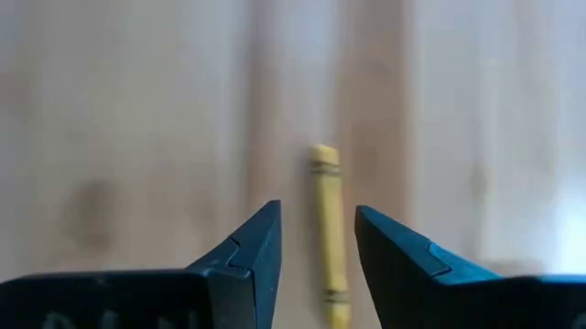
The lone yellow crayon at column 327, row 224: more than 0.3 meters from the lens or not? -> no
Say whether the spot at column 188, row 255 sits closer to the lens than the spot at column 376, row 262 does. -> no
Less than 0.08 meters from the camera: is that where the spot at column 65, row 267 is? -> no
